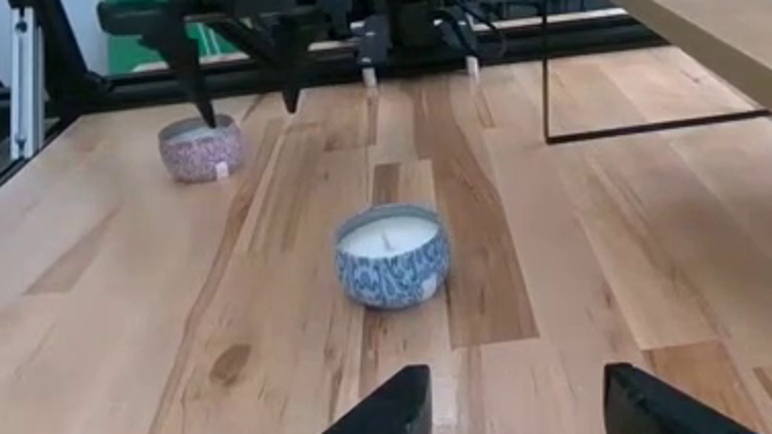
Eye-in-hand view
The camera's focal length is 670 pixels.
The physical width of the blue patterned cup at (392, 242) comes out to 59 mm.
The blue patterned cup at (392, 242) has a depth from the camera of 360 mm.
